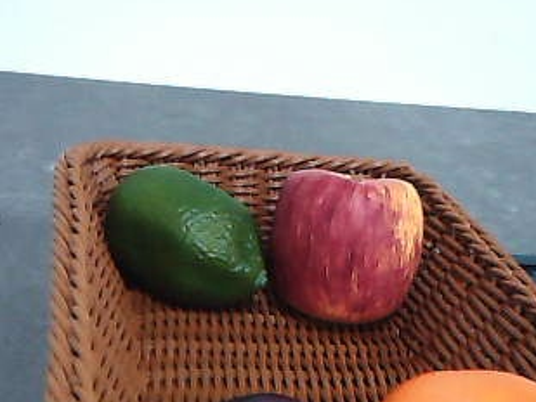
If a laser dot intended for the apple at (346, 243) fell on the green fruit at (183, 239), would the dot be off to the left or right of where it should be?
left

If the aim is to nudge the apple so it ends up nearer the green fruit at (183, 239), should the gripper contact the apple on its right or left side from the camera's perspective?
right

